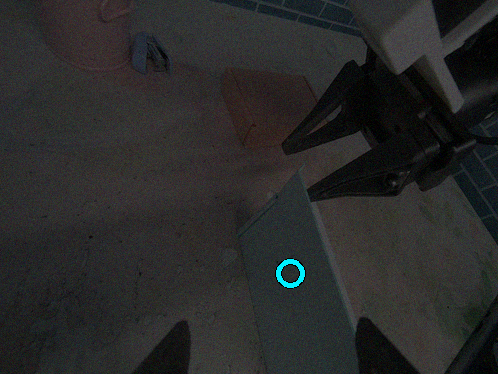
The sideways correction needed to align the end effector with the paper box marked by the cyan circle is two centimetres right.
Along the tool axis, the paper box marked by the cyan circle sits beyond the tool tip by nine centimetres.
